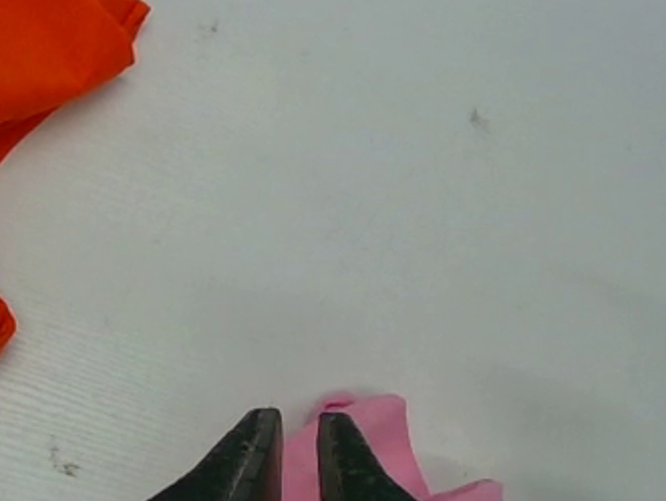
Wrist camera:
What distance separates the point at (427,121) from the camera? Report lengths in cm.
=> approximately 54.3 centimetres
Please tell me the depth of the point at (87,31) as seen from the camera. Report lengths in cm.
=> approximately 41.6 centimetres
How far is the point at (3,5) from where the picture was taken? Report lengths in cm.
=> approximately 39.9 centimetres
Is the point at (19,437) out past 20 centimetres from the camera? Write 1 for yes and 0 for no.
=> 1
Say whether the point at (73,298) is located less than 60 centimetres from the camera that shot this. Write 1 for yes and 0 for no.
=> 1
